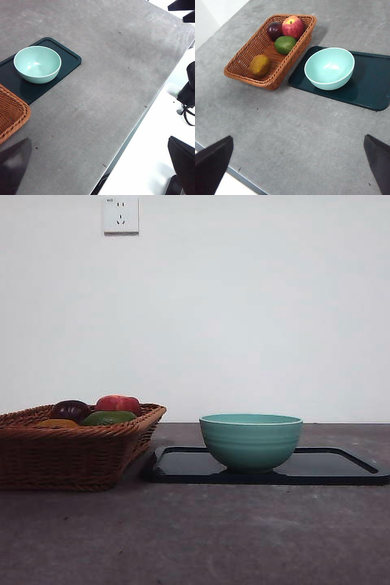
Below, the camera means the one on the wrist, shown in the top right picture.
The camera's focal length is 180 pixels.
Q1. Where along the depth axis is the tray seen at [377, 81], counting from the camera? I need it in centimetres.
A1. 43.7 centimetres.

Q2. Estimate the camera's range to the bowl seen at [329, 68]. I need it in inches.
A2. 19.4 inches.

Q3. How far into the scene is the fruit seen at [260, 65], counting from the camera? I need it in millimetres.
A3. 531 millimetres.

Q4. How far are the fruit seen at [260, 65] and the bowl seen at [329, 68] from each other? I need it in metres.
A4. 0.199 metres.

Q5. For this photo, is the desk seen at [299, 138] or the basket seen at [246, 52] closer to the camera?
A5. The desk.

